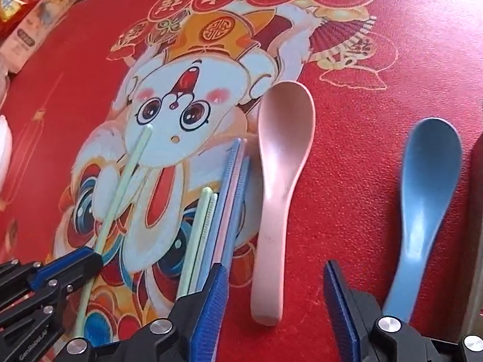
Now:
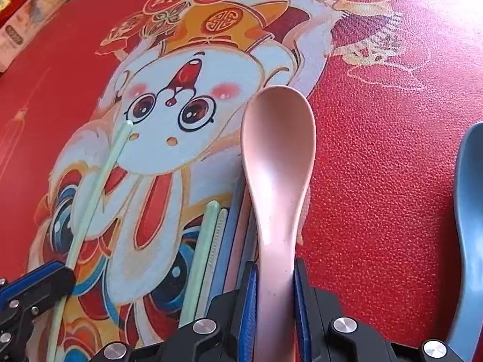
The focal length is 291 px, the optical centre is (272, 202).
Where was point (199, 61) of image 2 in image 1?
[197, 69]
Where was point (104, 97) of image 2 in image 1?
[117, 100]
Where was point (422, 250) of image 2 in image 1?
[373, 227]
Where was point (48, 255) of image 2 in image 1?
[73, 236]
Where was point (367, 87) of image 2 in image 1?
[336, 89]
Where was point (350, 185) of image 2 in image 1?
[314, 173]
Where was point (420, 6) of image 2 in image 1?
[395, 8]
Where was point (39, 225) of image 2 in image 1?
[63, 211]
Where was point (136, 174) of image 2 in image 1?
[146, 167]
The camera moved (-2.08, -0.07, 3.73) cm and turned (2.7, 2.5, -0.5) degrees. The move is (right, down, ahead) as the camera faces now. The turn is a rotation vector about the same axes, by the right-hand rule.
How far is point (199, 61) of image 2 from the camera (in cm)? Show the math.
Same point in image 1: (197, 69)
Lens distortion: too large to triangulate
Estimated depth ≈ 20.0 cm
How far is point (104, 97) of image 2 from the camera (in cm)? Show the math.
Same point in image 1: (117, 100)
Lens distortion: too large to triangulate
Estimated depth ≈ 21.3 cm
